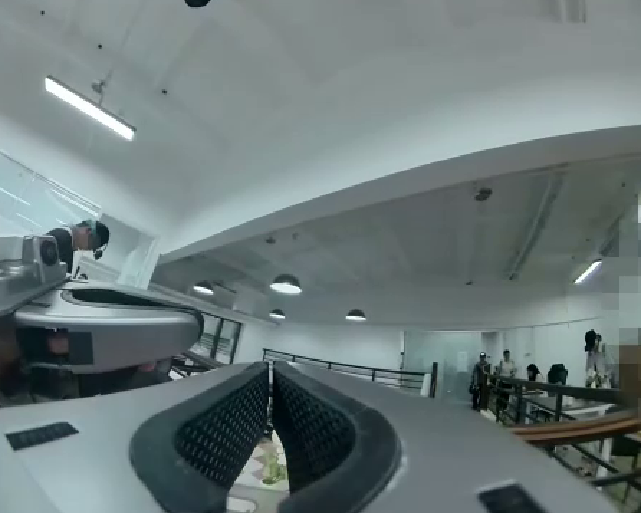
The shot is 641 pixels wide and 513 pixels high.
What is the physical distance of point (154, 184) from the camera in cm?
281.8

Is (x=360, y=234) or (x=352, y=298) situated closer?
(x=360, y=234)

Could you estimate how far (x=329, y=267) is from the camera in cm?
536.4

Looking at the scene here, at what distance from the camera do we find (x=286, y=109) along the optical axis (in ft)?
7.484

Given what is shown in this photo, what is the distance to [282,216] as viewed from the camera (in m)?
1.631

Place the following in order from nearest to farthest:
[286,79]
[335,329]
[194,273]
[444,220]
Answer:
1. [286,79]
2. [444,220]
3. [194,273]
4. [335,329]

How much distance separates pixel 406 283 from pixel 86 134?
7.546m

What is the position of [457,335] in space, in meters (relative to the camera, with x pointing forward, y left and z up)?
(5.675, -3.874, -2.134)

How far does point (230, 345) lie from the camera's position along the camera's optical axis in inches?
245.99

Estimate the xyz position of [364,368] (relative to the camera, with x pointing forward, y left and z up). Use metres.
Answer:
(5.982, -1.346, -3.176)

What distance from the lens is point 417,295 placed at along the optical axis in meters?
5.739

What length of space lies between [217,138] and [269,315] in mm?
5311

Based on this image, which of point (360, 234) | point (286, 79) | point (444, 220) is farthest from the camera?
point (360, 234)

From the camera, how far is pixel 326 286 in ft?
20.792

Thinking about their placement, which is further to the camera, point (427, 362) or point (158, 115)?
point (427, 362)

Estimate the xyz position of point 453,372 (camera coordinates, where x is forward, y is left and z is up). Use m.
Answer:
(5.400, -3.758, -3.104)

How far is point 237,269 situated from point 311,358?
3648 millimetres

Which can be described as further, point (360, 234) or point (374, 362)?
point (374, 362)

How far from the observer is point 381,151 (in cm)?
128.8

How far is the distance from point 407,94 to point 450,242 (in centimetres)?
336.7

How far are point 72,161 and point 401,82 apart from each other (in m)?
4.243

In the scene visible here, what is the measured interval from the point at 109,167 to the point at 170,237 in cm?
160.3

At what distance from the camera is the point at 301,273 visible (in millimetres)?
5652
